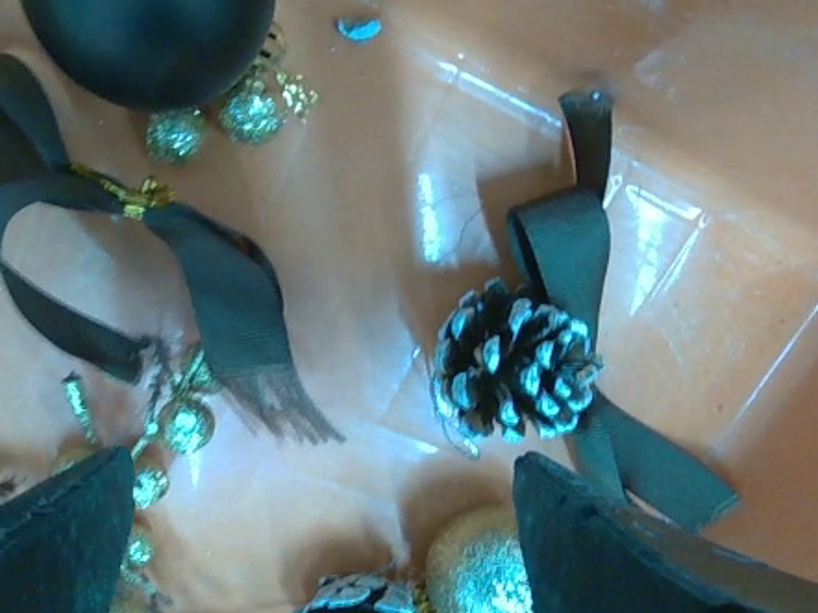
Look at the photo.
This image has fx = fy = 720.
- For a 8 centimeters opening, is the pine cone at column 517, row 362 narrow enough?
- yes
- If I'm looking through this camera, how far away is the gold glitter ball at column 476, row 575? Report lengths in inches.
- ~8 inches
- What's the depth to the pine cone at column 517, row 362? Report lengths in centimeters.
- ~16 centimeters
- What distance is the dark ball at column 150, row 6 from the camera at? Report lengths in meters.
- ~0.12 meters
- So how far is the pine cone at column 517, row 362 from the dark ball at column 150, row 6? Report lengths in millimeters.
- ~104 millimeters
